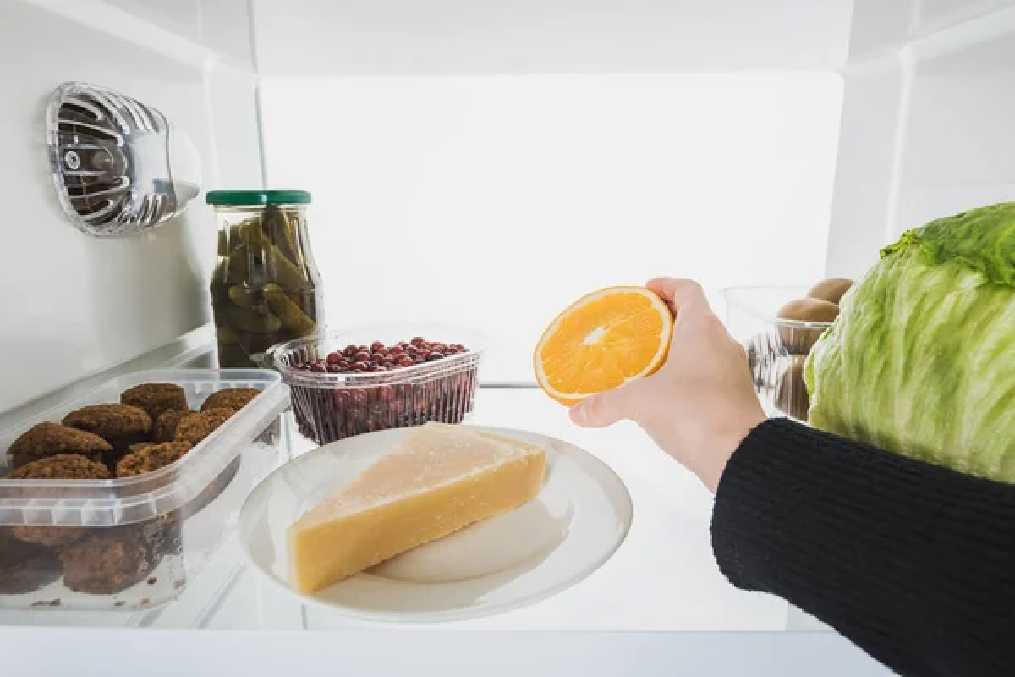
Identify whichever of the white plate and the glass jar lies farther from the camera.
The glass jar.

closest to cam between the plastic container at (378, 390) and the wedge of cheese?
The wedge of cheese.

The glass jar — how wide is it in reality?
About 75 millimeters.

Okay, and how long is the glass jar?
About 125 millimeters.

